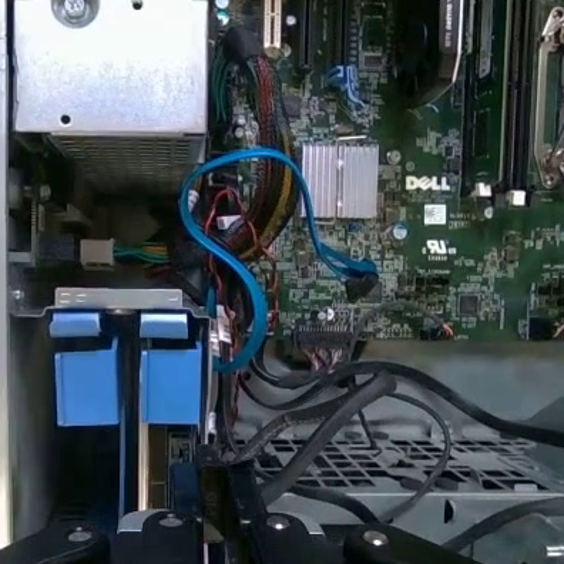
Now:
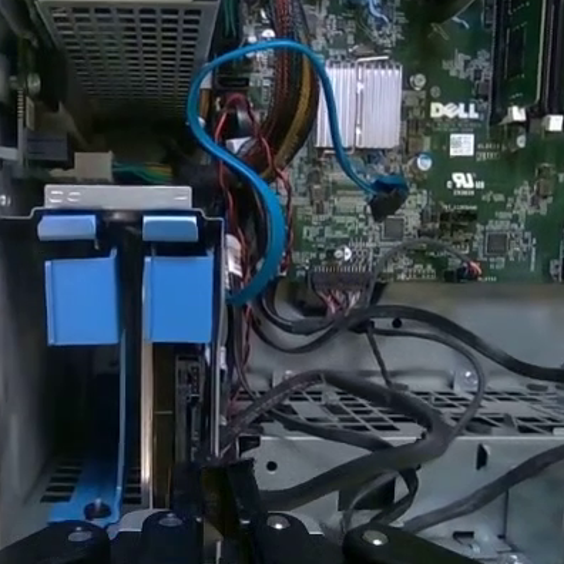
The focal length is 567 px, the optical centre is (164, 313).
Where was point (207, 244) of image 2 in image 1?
[196, 337]
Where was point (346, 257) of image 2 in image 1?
[329, 317]
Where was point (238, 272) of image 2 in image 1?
[228, 340]
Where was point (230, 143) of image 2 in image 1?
[221, 220]
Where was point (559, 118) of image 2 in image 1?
[521, 194]
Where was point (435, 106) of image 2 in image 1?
[409, 179]
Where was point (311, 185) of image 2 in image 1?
[296, 252]
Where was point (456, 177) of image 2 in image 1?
[430, 244]
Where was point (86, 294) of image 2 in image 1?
[90, 381]
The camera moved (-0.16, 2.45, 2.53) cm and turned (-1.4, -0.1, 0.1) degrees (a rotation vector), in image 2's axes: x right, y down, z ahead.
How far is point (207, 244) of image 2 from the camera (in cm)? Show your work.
In image 1: (196, 337)
Lens distortion: small
Without the rotation = (196, 337) rotated by (1.4, 0.1, -0.1) degrees = (197, 323)
Parallax in y = 323 - 244 = 79 px
Pixels from centre = 323 - 313 = 10 px
Depth = (focal length · move down - pixels from centre · move ahead) / parallax = (567 · 2.45 - 10 · 2.53) / 79 = (1389.15 - 25.3) / 79 = 1363.85 / 79 = 17.3 cm
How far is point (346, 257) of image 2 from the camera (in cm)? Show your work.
In image 1: (329, 317)
Lens distortion: small
Without the rotation = (329, 317) rotated by (1.4, 0.1, -0.1) degrees = (330, 303)
Parallax in y = 303 - 257 = 46 px
Pixels from centre = 303 - 313 = -10 px
Depth = (focal length · move down - pixels from centre · move ahead) / parallax = (567 · 2.45 - (-10) · 2.53) / 46 = (1389.15 - (-25.3)) / 46 = 1414.45 / 46 = 30.7 cm
